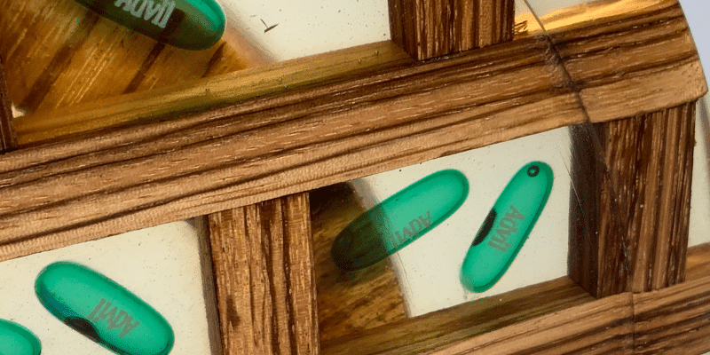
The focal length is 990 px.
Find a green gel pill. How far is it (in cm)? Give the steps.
Location: (399, 219)
Opposite edges: (334, 260), (465, 178)
Size in pixels = sqrt((465 - 334)^2 + (260 - 178)^2) = 155 px
Physical size ≈ 2.0 cm
Distance = focal length * physical size / size in pixels = 990 * 2.0 / 155 = 12.8 cm
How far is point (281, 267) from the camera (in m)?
0.12
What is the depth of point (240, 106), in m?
0.11
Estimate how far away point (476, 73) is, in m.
0.12
